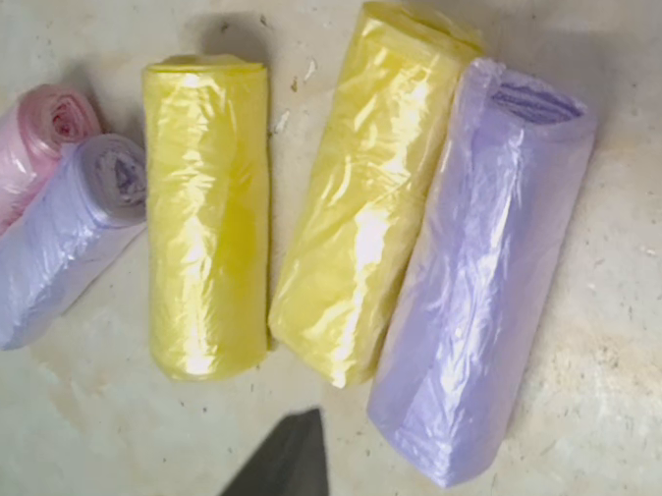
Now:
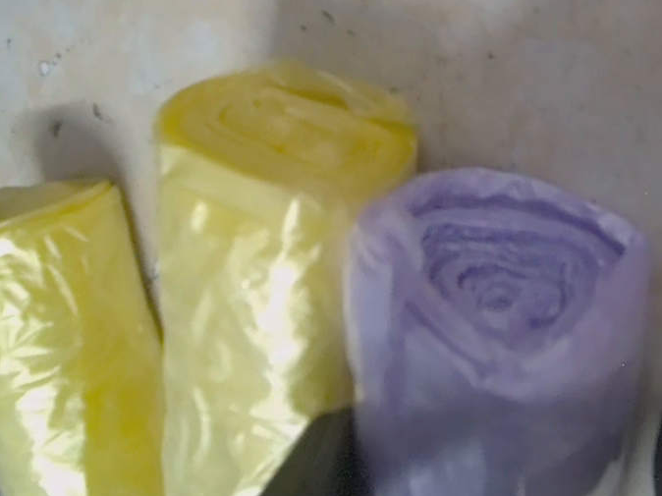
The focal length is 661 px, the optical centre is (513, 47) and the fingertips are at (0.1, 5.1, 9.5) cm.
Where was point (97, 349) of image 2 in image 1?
[242, 161]
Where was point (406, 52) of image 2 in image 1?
[486, 9]
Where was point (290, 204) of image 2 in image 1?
[434, 56]
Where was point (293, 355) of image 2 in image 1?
[414, 136]
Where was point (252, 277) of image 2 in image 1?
[405, 89]
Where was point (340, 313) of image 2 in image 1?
[448, 114]
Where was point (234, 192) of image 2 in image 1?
[406, 45]
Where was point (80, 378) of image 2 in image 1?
[228, 175]
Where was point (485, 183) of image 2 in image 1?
[519, 79]
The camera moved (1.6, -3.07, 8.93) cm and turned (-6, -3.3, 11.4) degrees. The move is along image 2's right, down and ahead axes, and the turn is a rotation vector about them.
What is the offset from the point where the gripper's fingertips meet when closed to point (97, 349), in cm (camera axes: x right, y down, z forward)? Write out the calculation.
Same point in image 1: (242, 161)
Lens distortion: small
With the camera's turn undone = (242, 161) rotated by (6, 3.3, -11.4) degrees = (309, 135)
Parallax in y = 135 - 349 = -214 px
Pixels from centre = 135 - 47 = 88 px
Depth = (focal length · move down - pixels from centre · move ahead) / parallax = (661 · (-3.07) - 88 · 8.93) / (-214) = (-2029.27 - 785.84) / (-214) = -2815.11 / (-214) = 13.2 cm
Right of the camera ≈ -8.3 cm
Down from the camera ≈ 5.6 cm
From the fingertips = (right, down, depth) - fingertips = (-8.3, 5.6, 13.2) - (0.1, 5.1, 9.5) = (-8.4, 0.5, 3.7) cm
Between the fingers? no
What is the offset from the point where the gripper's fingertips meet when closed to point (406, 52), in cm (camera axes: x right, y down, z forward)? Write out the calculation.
Same point in image 1: (486, 9)
Lens distortion: small
With the camera's turn undone = (486, 9) rotated by (6, 3.3, -11.4) degrees = (510, -58)
Parallax in y = -58 - 52 = -110 px
Pixels from centre = -58 - 47 = -105 px
Depth = (focal length · move down - pixels from centre · move ahead) / parallax = (661 · (-3.07) - (-105) · 8.93) / (-110) = (-2029.27 - (-937.65)) / (-110) = -1091.62 / (-110) = 9.9 cm
Right of the camera = (x - centre x) · depth / focal length = (406 - 513) · 9.9 / 661 = -1.6 cm
Down from the camera = (y - centre y) · depth / focal length = (52 - 47) · 9.9 / 661 = 0.1 cm
From the fingertips = (right, down, depth) - fingertips = (-1.6, 0.1, 9.9) - (0.1, 5.1, 9.5) = (-1.7, -5.0, 0.4) cm
Between the fingers? no
